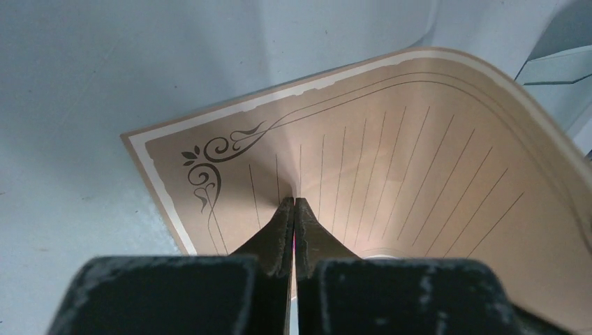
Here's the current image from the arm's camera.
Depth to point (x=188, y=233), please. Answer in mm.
130 mm
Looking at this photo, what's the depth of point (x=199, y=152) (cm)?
10.7 cm
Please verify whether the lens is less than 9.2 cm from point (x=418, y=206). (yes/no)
No
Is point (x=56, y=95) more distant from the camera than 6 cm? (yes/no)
Yes
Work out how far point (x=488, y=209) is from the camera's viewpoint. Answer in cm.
14.2 cm
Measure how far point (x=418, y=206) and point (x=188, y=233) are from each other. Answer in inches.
5.0 in
